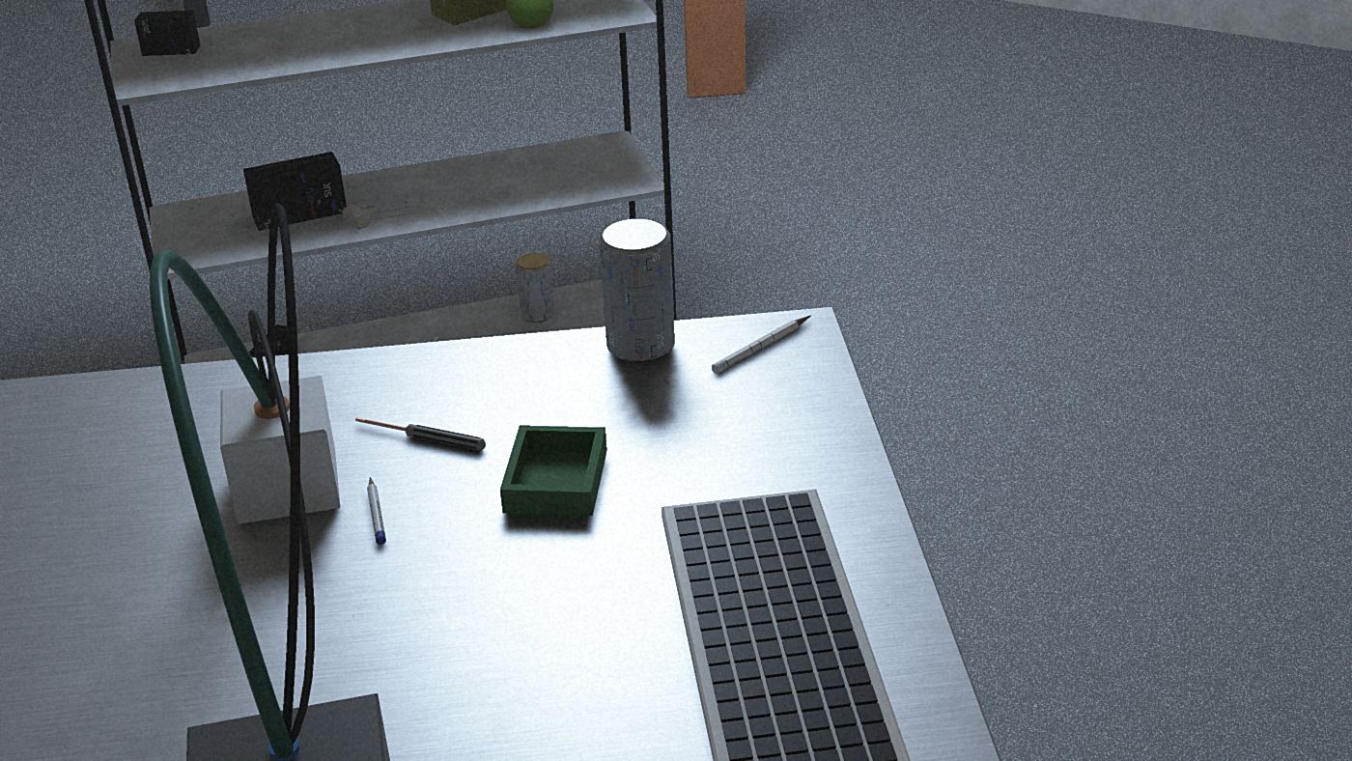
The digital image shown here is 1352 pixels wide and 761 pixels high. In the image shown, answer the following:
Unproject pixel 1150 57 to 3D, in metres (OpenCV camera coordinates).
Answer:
(1.205, -0.820, 4.239)

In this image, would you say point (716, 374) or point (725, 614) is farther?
point (716, 374)

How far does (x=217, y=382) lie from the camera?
5.170 feet

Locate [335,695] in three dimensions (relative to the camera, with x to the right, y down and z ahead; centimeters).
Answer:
(-24.8, 23.0, 121.7)

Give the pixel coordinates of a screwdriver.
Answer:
[435,435]

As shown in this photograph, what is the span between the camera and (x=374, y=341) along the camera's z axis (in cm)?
320.1

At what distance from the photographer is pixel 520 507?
4.548 ft

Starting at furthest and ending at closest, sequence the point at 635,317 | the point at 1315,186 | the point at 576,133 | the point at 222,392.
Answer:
the point at 576,133 → the point at 1315,186 → the point at 635,317 → the point at 222,392

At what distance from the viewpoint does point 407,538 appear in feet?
4.49

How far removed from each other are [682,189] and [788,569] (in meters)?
2.49

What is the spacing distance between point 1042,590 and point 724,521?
132.2 centimetres

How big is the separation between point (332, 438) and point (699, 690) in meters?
0.45

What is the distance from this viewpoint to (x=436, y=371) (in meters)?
1.58

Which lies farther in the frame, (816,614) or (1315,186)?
(1315,186)

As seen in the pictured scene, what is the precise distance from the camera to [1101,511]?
2.70 metres

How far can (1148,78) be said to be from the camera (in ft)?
13.54

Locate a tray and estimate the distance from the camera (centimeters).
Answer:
[554,470], 143.4 centimeters

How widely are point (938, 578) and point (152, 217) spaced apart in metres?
1.52

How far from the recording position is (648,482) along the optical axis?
142.0cm
